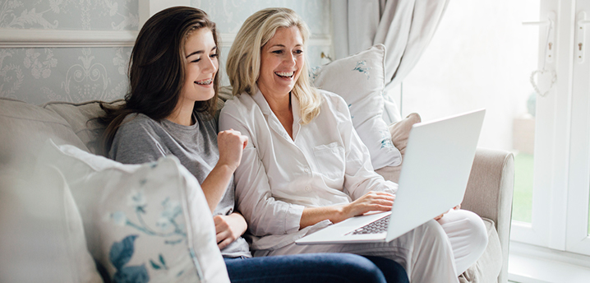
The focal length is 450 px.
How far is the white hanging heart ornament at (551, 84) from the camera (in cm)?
221.1
